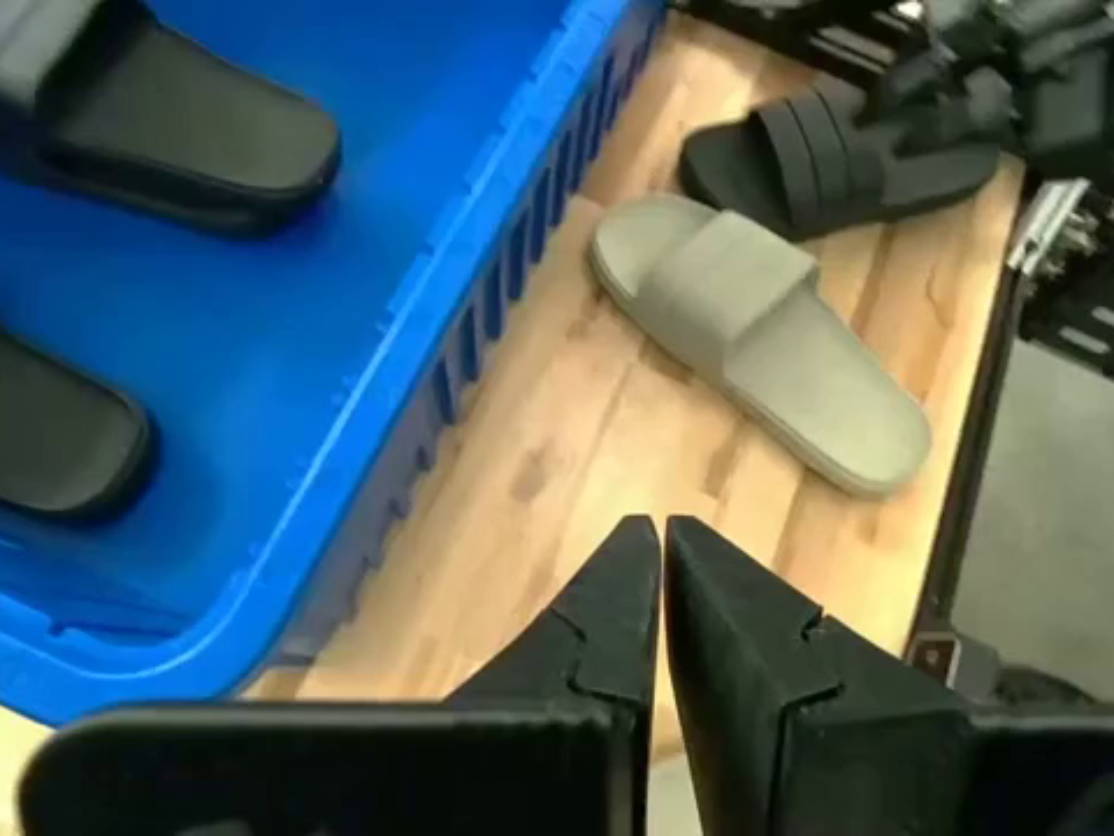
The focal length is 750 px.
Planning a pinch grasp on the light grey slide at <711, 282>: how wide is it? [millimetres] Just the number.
97

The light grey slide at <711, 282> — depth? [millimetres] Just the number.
454

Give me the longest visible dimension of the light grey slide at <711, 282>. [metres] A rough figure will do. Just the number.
0.25

